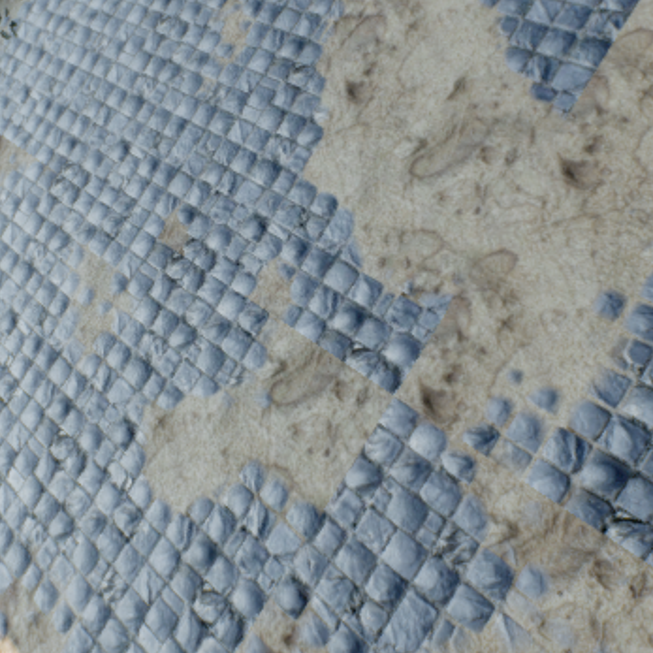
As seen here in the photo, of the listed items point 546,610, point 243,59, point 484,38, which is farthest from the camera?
point 243,59

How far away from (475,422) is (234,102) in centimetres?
373

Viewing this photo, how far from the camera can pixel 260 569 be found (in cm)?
478

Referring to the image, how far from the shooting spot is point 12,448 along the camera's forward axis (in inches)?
228

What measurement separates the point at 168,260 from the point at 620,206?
149 inches

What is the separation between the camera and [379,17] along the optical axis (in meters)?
5.43

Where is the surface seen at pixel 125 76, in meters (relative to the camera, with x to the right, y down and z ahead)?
(-2.31, -2.87, 6.36)

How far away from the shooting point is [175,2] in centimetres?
635

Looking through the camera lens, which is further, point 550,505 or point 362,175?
point 362,175

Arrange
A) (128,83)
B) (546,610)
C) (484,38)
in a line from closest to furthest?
(546,610) → (484,38) → (128,83)

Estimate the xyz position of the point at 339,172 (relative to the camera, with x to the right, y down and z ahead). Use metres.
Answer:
(0.10, -1.38, 5.24)

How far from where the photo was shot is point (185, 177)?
5.78 m

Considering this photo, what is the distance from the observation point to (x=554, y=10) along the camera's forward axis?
16.1ft

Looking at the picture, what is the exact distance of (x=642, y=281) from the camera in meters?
4.34

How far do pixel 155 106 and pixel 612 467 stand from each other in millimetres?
5244

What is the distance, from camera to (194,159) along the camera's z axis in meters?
5.79

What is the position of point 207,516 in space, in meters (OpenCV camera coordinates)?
(-0.99, 1.50, 5.00)

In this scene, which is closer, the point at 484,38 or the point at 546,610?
the point at 546,610

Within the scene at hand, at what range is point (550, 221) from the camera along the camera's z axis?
460cm

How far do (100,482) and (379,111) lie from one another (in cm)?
413

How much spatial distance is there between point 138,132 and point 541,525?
5114 millimetres

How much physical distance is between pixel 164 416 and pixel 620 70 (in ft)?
15.1

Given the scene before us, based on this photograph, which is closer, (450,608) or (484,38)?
(450,608)
